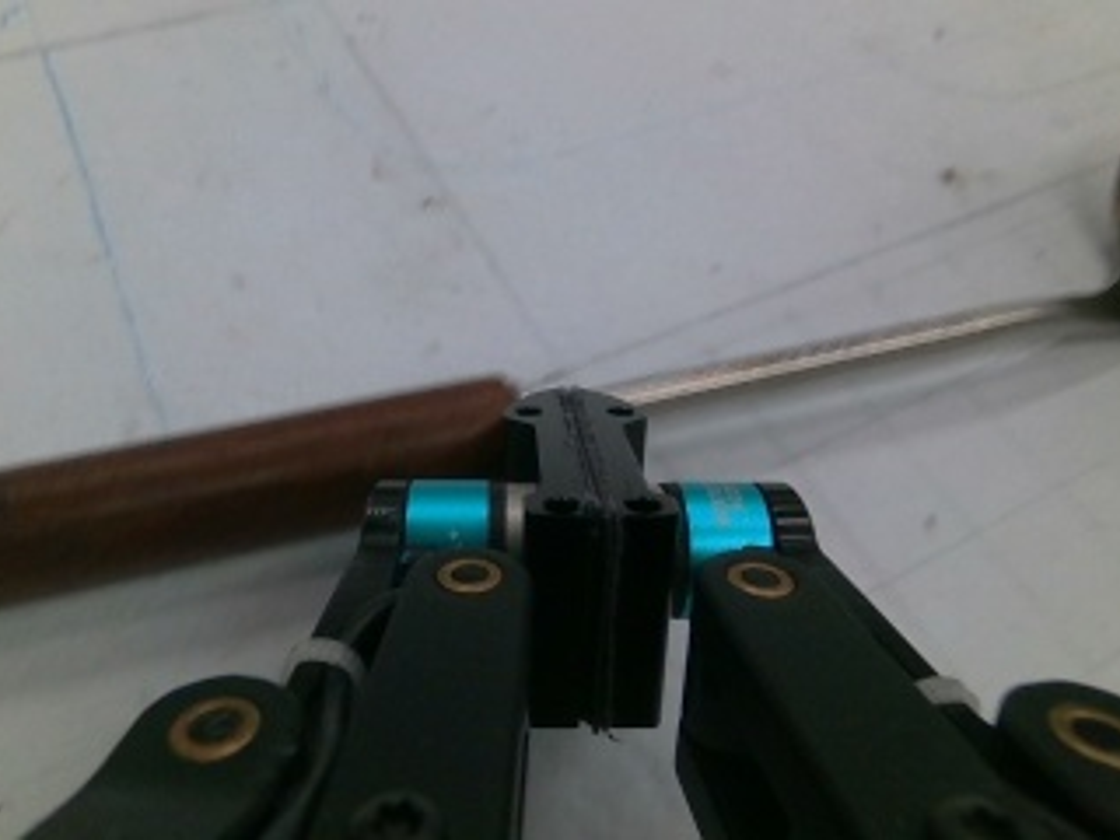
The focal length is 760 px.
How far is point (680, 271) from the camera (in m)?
0.147
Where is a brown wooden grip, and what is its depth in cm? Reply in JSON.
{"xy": [103, 498], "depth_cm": 10.5}
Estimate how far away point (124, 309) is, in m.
0.133
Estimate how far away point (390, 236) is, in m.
0.146
